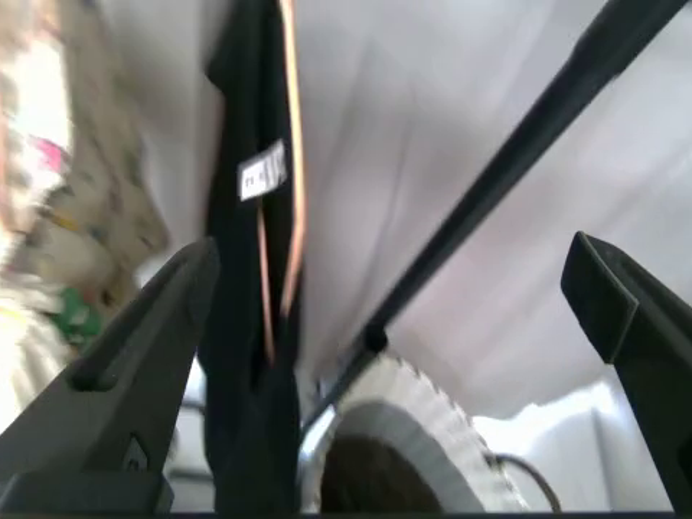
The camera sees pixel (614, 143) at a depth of fifty-three centimetres.
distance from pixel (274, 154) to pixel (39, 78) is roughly twelve centimetres
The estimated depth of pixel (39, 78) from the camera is twenty-four centimetres.
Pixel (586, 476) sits one hundred twenty-five centimetres from the camera.
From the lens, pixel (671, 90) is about forty-seven centimetres away.
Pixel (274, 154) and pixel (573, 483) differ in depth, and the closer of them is pixel (274, 154).
